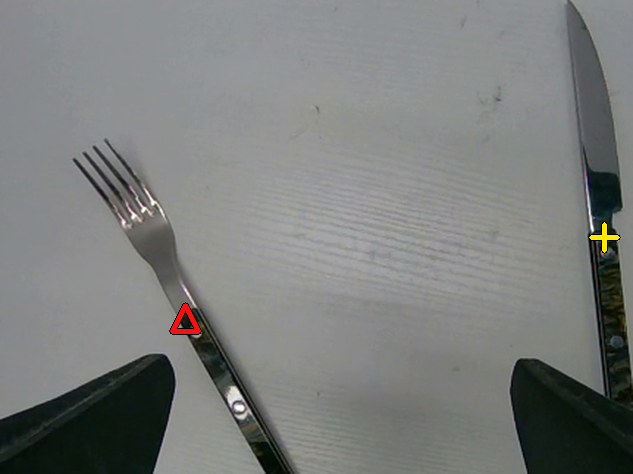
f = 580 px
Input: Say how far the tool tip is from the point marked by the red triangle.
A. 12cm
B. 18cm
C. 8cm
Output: B
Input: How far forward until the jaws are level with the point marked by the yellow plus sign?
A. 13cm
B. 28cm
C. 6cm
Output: A
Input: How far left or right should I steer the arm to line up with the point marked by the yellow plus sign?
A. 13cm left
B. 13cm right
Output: B
